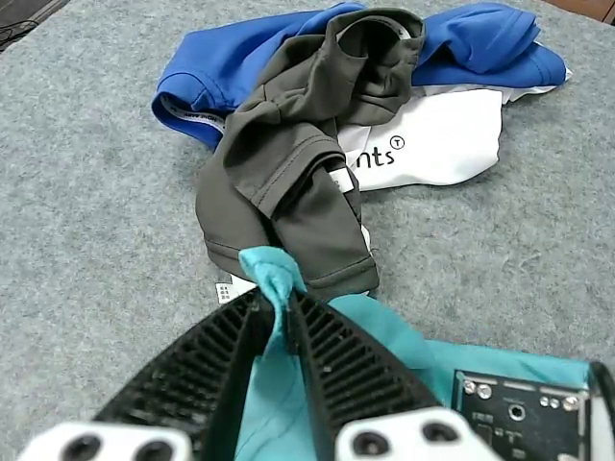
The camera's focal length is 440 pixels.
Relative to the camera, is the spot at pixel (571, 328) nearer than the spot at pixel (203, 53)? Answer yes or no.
yes
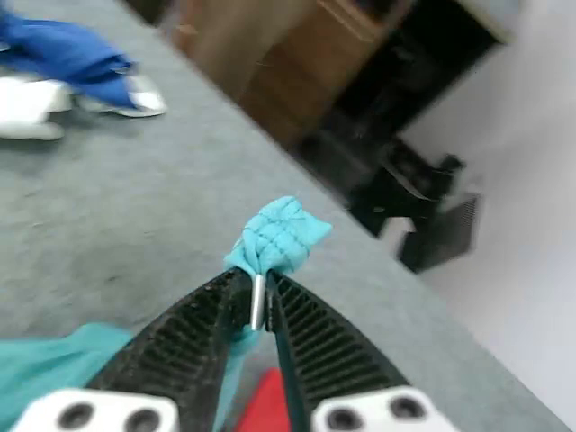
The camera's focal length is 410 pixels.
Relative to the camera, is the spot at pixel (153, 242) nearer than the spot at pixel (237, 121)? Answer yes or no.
yes
